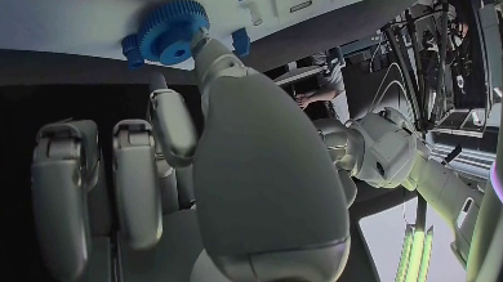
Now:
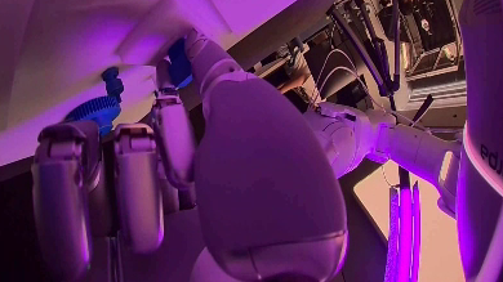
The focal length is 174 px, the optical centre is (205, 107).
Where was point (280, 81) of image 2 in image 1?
[309, 90]
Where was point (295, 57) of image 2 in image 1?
[333, 68]
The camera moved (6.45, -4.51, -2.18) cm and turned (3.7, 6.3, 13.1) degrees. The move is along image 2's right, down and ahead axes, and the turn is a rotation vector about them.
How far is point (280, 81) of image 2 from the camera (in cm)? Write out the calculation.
Same point in image 1: (309, 90)
Lens distortion: too large to triangulate
Estimated depth ≈ 180.7 cm
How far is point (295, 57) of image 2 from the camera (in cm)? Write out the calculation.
Same point in image 1: (333, 68)
Lens distortion: too large to triangulate
Estimated depth ≈ 134.0 cm
